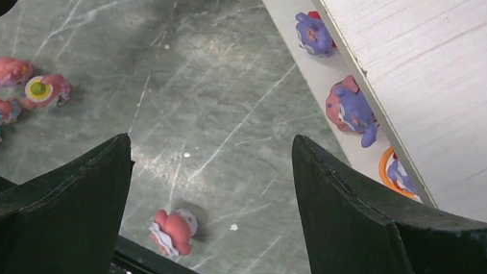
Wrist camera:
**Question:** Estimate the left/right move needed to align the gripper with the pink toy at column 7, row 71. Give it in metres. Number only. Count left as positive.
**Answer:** +0.277

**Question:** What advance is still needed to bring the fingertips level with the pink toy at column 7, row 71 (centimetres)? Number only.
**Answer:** 25.3

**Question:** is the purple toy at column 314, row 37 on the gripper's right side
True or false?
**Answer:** true

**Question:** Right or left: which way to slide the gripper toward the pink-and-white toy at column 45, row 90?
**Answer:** left

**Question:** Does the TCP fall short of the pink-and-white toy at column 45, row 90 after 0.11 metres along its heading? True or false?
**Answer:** true

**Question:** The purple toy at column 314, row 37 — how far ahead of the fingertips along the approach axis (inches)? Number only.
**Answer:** 7.0

